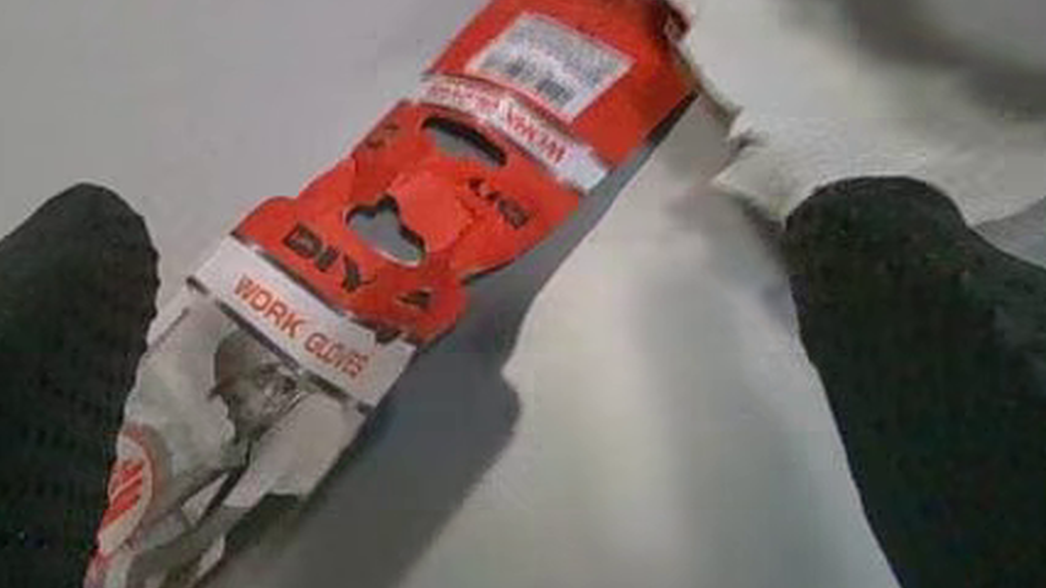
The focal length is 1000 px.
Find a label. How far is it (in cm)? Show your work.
Location: (324, 341)
Edge pixels: (282, 350), (313, 297)
Size in pixels = √((313 - 282)² + (350 - 297)²) = 61 px
Actual size ≈ 1.0 cm
Distance = focal length × actual size / size in pixels = 1000 × 1.0 / 61 = 16.4 cm
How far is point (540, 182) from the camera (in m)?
0.169
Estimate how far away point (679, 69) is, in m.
0.177
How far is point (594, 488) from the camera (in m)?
0.141
